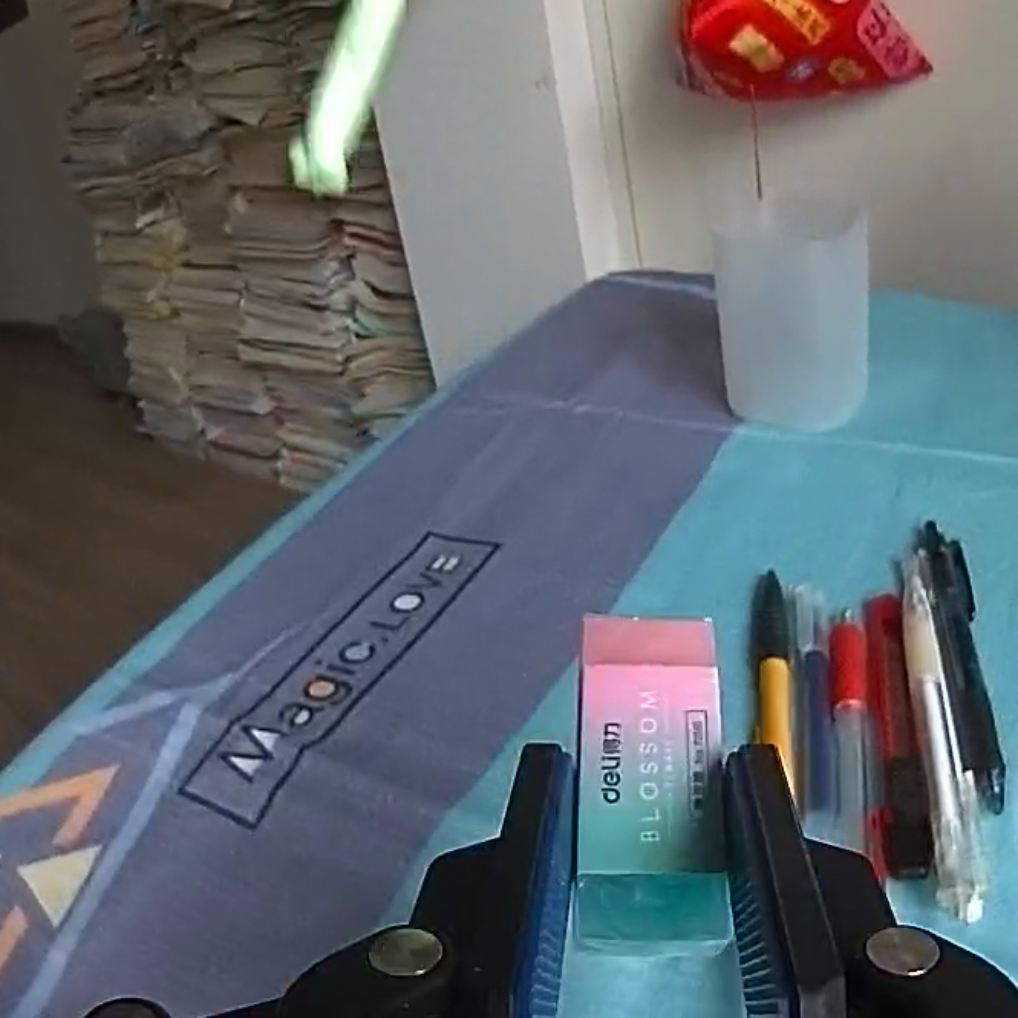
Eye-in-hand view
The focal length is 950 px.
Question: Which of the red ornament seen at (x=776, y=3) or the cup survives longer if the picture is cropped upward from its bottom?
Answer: The red ornament

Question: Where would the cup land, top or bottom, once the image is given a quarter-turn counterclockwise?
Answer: Top

